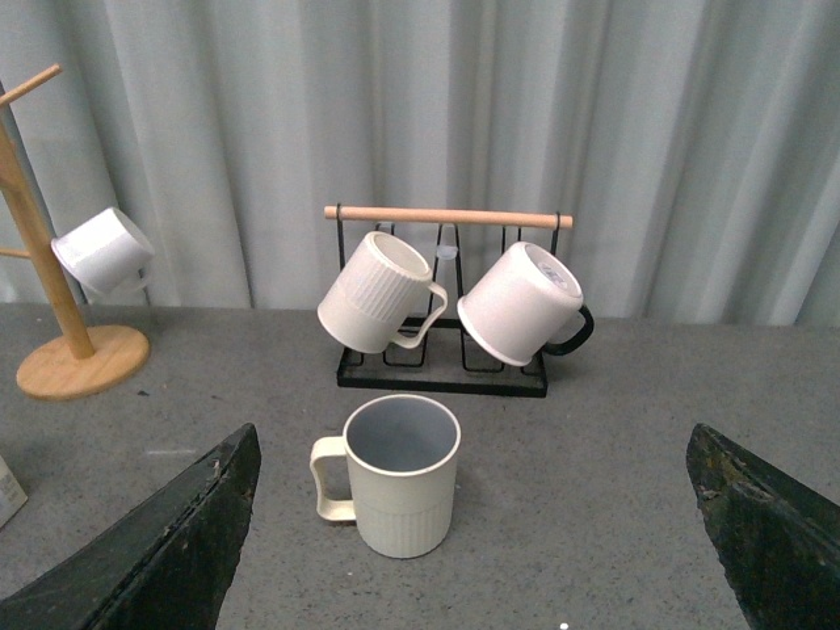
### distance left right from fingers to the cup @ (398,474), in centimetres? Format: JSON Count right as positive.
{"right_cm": -2.3}

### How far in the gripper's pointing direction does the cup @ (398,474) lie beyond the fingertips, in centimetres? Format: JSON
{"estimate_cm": 16.9}

